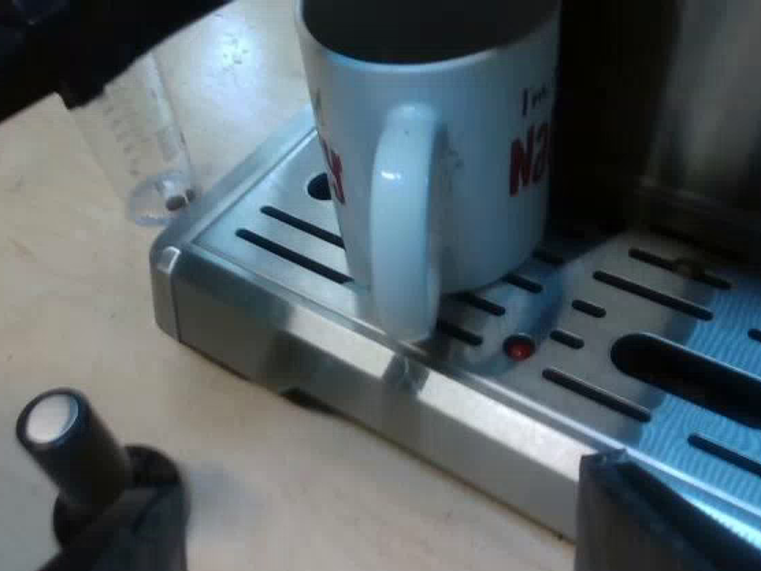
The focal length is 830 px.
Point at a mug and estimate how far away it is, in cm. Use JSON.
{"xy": [476, 138], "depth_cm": 25.1}
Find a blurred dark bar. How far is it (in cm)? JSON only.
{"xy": [40, 54], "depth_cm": 18.5}
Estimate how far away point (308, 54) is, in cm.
25.2
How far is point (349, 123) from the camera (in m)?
0.254
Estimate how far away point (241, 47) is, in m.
0.528
